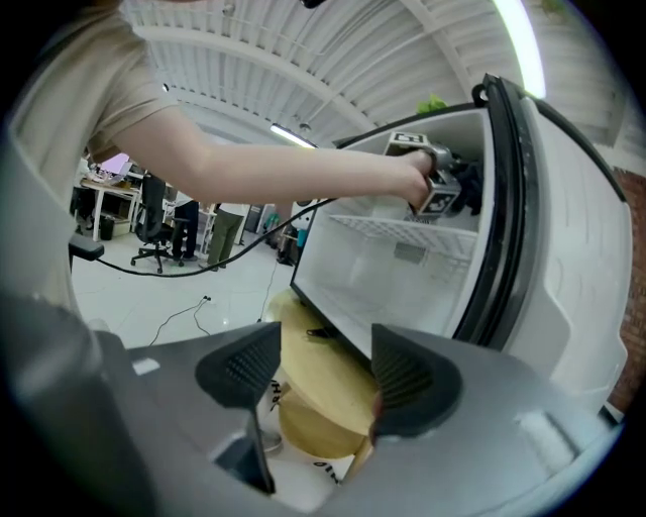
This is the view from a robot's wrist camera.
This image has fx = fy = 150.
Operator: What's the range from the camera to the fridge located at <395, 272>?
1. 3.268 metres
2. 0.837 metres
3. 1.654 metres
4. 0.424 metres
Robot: 4
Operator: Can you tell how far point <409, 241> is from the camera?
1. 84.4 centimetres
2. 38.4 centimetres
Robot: 2
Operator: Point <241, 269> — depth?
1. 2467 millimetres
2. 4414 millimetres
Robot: 1
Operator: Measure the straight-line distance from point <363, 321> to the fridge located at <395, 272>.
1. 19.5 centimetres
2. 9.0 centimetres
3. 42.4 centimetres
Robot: 1
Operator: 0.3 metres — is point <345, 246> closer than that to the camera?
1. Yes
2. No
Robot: 2
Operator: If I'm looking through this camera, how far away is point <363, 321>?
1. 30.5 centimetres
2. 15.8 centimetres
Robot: 1
